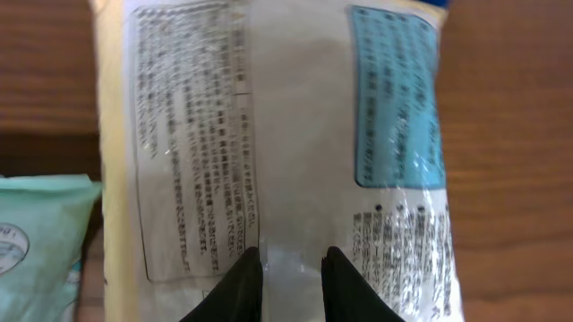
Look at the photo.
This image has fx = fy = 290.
From the camera, how far is point (x=303, y=84)? No need to be exact.

~87 millimetres

Which is closer to where the photo was taken from, point (x=90, y=258) or point (x=502, y=222)?

point (x=90, y=258)

Point (x=17, y=55) nearer to the lens than point (x=265, y=108)?

no

Has point (x=475, y=165) got more than 320 millimetres of space between it and the camera?

no

What's the as-the-crow-flies distance from point (x=90, y=258) to point (x=303, y=84)? No need to be exact.

~101 millimetres

How far is point (x=324, y=217) from where the picture was taken? No need to be exact.

~87 millimetres

how far point (x=17, y=55) from point (x=324, y=217)
No need to be exact.

~126 millimetres

